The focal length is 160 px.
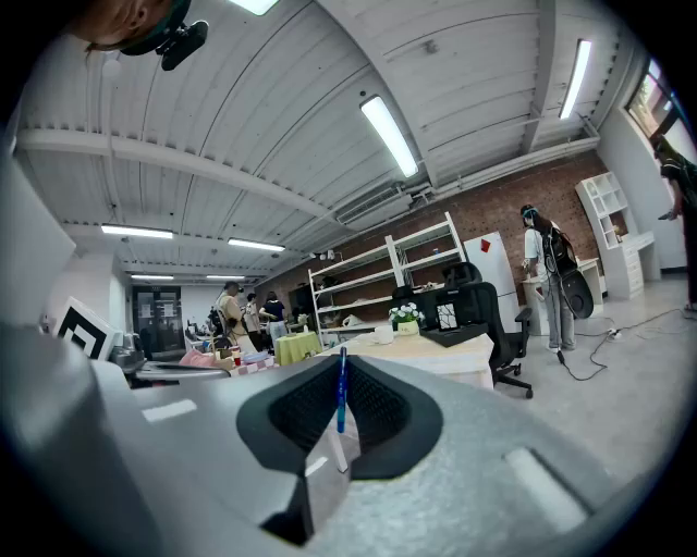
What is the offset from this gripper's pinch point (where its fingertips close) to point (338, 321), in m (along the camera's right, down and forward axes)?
(-0.159, 0.894, 3.243)

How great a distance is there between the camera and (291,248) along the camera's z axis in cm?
450.2

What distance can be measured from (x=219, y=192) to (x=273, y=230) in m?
1.481

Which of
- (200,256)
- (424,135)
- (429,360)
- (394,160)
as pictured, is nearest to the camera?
(429,360)

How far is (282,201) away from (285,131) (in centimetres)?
110.6

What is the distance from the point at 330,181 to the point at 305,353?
8.253 feet

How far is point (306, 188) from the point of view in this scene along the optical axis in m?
2.376

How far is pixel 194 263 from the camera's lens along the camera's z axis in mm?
3754

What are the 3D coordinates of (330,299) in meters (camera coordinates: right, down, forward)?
(-0.386, 0.587, 4.031)

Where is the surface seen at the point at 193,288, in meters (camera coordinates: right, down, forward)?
(-5.083, 0.428, 4.317)

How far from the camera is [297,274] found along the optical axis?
4866mm

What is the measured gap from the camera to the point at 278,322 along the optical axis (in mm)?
3361

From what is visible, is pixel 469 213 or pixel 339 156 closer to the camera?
pixel 339 156

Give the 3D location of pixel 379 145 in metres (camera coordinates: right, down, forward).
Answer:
(0.431, -1.689, 1.776)

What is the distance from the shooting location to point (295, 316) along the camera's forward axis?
424.6cm

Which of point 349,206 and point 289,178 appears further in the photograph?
point 349,206

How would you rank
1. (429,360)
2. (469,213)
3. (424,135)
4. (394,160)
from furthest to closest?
(469,213)
(394,160)
(424,135)
(429,360)

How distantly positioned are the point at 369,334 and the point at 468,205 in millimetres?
2873

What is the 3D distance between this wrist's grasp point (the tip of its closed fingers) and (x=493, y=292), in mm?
1106

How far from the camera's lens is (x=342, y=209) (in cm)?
313.1

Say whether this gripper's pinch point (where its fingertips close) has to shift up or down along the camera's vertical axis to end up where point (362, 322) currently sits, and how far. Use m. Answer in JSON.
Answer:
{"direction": "down", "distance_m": 0.862}

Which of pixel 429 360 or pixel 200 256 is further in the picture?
pixel 200 256

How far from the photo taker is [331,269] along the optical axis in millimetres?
3441

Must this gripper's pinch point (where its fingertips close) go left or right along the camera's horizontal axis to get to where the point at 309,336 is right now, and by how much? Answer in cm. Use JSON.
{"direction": "left", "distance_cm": 49.4}

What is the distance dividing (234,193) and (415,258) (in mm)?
3215

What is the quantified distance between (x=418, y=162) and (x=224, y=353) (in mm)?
3330

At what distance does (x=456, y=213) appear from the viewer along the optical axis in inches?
99.20
